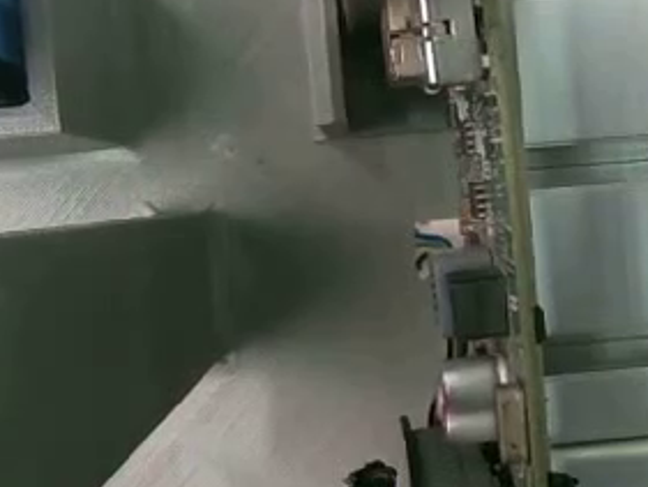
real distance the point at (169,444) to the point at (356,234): 5.7 centimeters
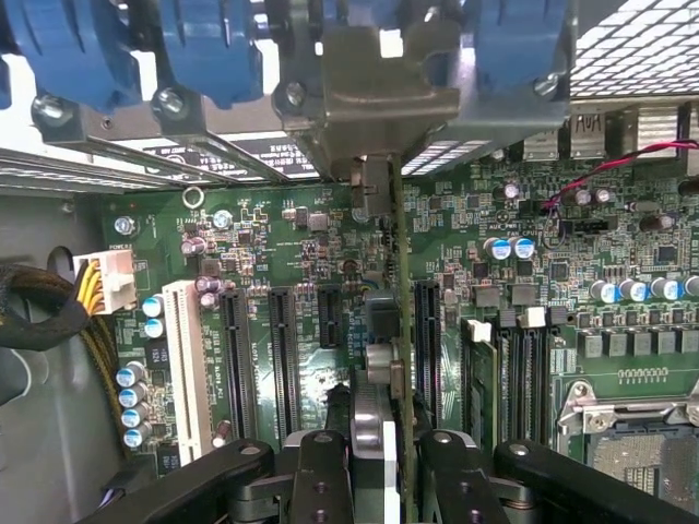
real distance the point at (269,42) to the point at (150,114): 2.4 centimeters
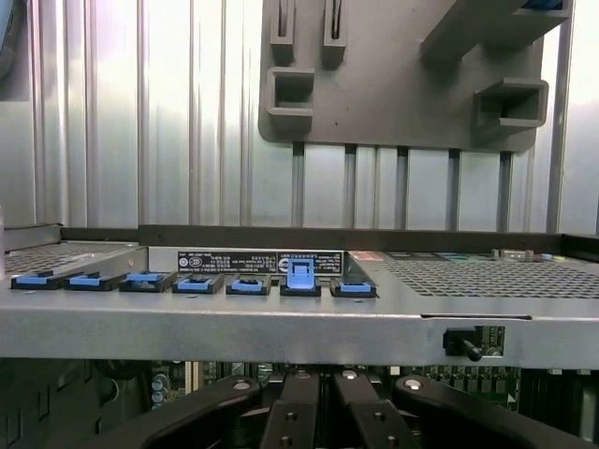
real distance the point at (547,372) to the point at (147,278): 28.4 centimeters
